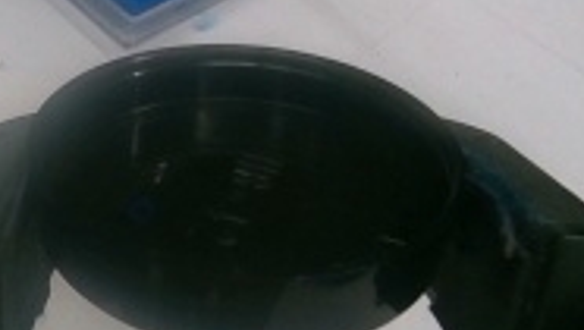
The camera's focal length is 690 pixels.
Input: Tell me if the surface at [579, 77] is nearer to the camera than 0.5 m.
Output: Yes.
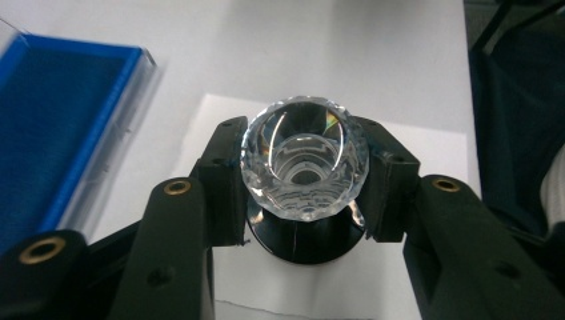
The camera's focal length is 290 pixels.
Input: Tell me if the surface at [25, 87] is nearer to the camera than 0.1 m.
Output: No.
